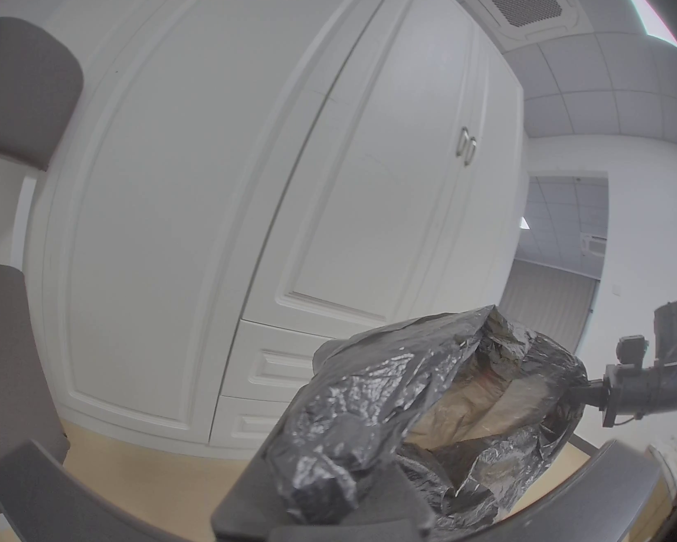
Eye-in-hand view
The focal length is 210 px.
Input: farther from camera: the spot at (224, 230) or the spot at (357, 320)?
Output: The spot at (357, 320).
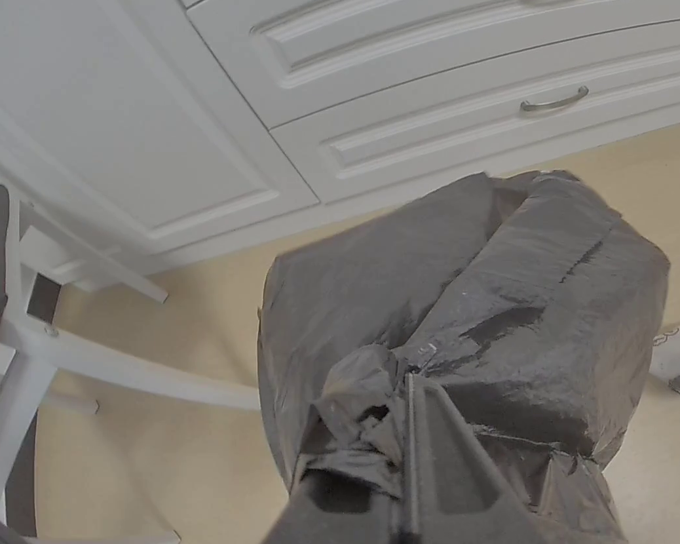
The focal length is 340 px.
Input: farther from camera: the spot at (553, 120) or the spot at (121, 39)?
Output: The spot at (553, 120).
